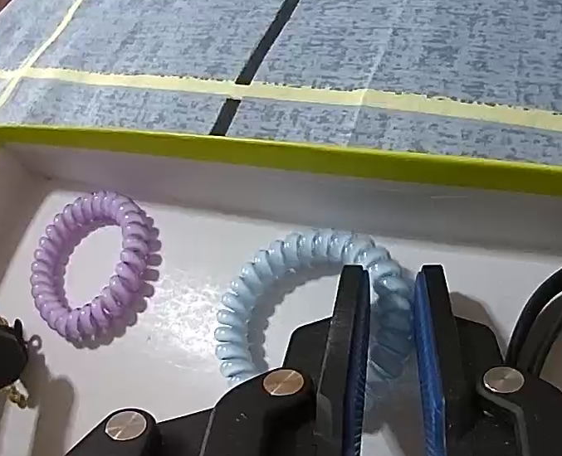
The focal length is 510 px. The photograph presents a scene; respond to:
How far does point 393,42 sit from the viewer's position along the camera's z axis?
17.2 cm

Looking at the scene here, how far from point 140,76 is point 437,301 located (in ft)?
0.553

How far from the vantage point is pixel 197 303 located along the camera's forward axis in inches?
5.91

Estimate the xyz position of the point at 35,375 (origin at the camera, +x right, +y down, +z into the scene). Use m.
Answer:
(-0.087, 0.053, 0.160)

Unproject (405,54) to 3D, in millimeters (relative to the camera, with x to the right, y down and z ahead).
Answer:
(43, -61, 168)

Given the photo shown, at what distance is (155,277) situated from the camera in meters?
0.160

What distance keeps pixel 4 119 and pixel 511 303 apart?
0.827 feet

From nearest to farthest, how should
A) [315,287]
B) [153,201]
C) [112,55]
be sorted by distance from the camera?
1. [315,287]
2. [153,201]
3. [112,55]

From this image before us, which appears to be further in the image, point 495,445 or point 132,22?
point 132,22

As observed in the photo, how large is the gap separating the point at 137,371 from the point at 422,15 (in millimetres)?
158

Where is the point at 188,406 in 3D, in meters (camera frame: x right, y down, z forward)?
(-0.027, 0.050, 0.137)

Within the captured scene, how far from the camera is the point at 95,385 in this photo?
0.150 meters

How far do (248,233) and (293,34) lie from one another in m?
0.088

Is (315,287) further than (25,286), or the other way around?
(25,286)

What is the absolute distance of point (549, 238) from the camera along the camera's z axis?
0.112 m

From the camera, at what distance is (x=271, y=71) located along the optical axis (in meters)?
0.187

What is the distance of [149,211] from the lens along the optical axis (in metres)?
0.172

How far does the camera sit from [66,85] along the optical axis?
0.235 metres

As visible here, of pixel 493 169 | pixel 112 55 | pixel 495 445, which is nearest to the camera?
pixel 495 445

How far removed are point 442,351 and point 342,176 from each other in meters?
0.054

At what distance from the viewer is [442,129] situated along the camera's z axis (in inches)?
5.88

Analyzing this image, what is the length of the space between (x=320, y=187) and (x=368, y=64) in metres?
0.065

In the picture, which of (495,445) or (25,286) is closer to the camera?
(495,445)
